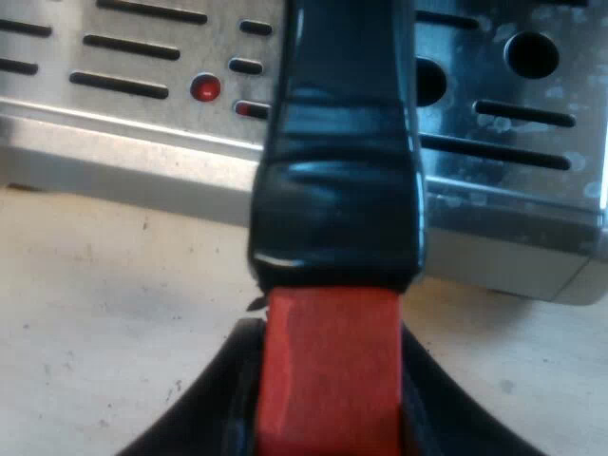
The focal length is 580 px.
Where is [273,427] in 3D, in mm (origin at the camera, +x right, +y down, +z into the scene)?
(-6, 27, 85)

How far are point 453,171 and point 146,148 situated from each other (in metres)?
0.11

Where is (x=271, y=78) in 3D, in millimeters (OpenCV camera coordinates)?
(-16, -61, 221)

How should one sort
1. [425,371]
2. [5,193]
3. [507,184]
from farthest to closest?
[5,193] → [507,184] → [425,371]

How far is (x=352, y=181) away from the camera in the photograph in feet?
0.32

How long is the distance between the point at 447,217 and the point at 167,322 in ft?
0.42

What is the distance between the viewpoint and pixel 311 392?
0.09 m

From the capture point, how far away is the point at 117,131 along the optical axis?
0.22 metres

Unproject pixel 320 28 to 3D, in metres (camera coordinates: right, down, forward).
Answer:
(0.002, -0.039, 0.108)

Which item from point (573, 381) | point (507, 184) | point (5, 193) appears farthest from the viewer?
point (5, 193)

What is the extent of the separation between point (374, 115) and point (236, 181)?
11.9 cm

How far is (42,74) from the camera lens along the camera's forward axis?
8.73 inches

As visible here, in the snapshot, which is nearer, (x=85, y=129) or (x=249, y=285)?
(x=85, y=129)

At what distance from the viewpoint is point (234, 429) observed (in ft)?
0.25

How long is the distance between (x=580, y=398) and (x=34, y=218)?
0.813 ft

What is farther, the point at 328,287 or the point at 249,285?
the point at 249,285

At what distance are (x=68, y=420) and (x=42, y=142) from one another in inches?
4.42

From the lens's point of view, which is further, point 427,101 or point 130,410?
point 130,410

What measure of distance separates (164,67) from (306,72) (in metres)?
0.13

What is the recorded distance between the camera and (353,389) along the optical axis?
86 millimetres

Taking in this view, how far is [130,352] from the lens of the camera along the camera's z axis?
0.25 meters

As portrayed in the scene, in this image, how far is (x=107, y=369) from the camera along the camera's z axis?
0.24 m

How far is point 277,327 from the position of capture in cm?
9.1
